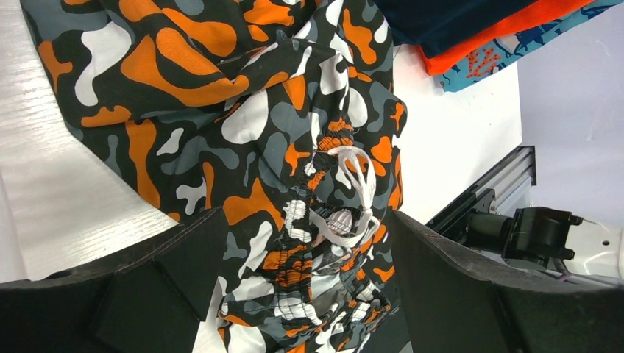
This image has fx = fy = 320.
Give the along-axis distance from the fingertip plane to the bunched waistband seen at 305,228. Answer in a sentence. Depth-wise, along the approach, the bunched waistband seen at 305,228 lies in front of the fingers by 0.051 meters.
